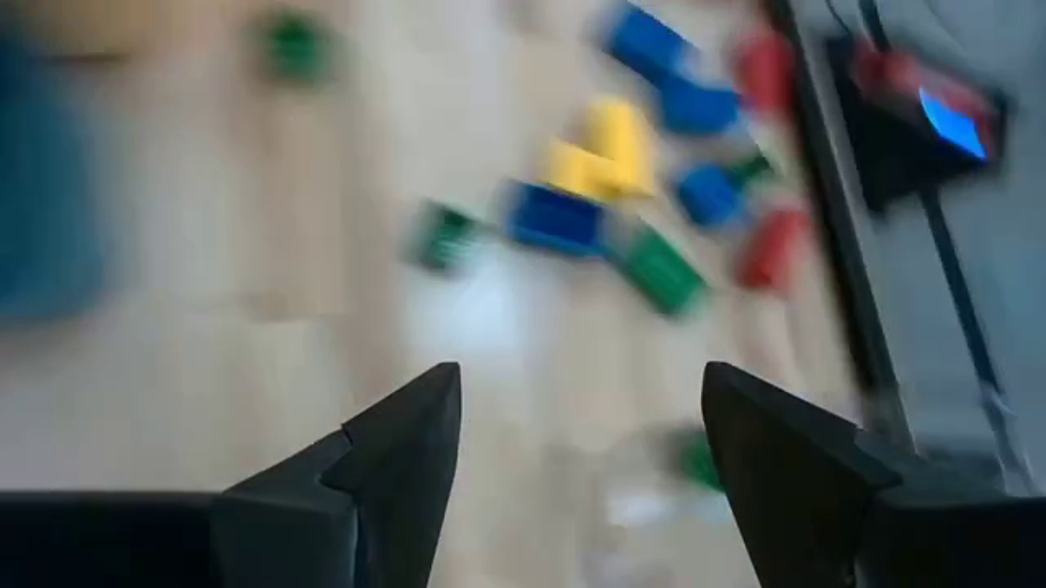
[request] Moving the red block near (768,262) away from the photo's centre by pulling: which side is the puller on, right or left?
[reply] Right.
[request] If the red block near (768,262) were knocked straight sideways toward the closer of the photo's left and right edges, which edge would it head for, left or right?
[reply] Right.
